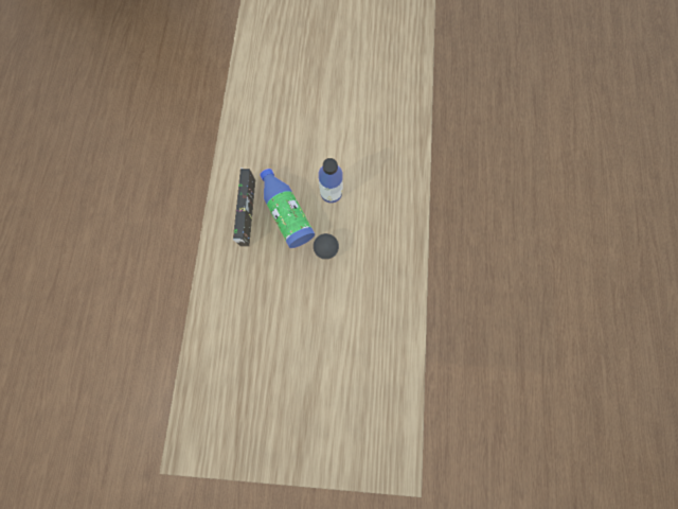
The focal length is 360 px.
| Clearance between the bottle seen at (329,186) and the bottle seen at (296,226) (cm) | 5.6 cm |
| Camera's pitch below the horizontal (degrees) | 77 deg |
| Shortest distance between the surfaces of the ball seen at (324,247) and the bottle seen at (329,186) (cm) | 8.2 cm |
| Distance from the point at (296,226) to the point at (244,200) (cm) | 12.6 cm |
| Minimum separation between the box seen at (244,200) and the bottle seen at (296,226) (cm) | 1.7 cm |
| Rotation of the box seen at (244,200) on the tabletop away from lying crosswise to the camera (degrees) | 88 deg |
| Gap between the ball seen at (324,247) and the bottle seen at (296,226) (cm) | 0.7 cm |
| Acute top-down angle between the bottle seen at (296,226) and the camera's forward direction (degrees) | 29 deg |
